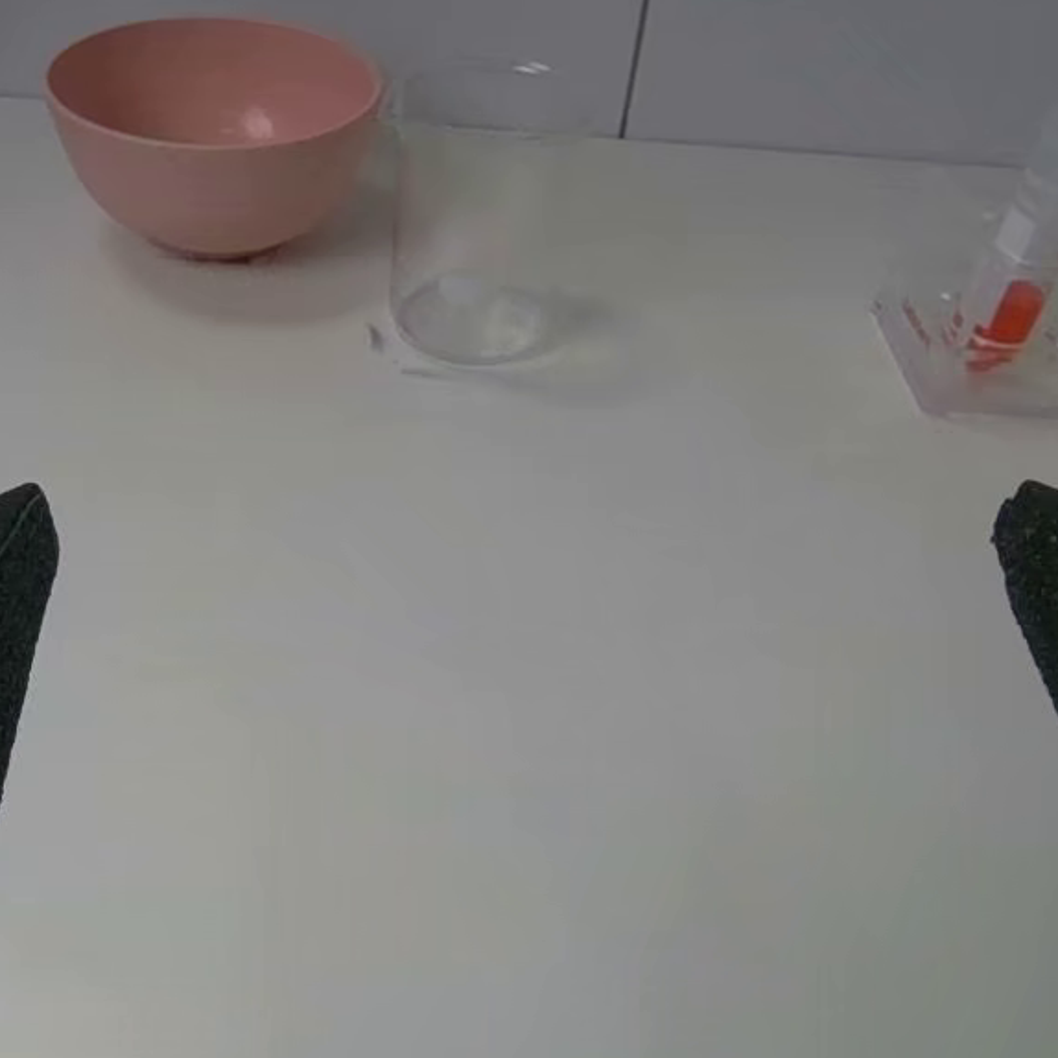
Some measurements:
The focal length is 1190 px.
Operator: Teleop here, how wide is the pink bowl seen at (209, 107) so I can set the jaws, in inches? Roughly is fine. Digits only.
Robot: 5
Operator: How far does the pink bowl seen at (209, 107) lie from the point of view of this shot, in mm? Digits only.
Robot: 586
